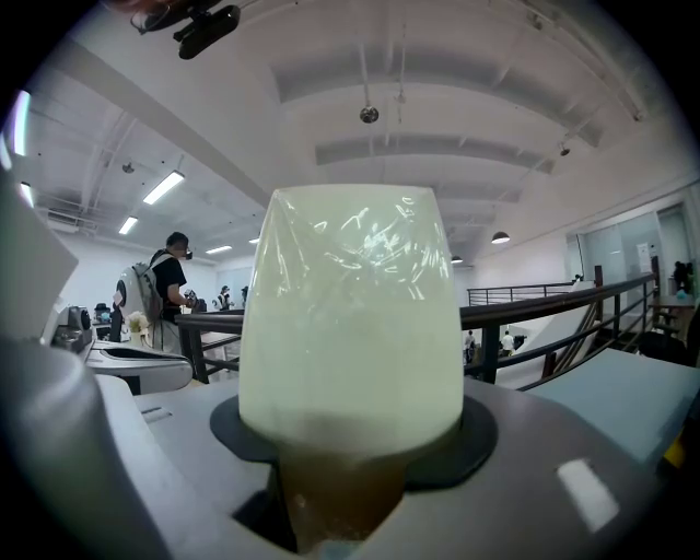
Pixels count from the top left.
Next: point x=419, y=149 or point x=221, y=190, which is closer to the camera?
point x=419, y=149
Not the pixel distance, the real one: how far is point x=238, y=144 from point x=438, y=163 in m? Roughly is fine. Leave out the unit.
3.6
Estimate how far from the lens point x=479, y=318 is. Give it in m. Roughly is fine. Leave out the unit.
0.5
point x=421, y=144 further from lens than point x=445, y=177
(yes/no)
no
Can you estimate how far point x=445, y=177 is from point x=421, y=144 in m? Roughly is fine. Leave out the unit.
1.2
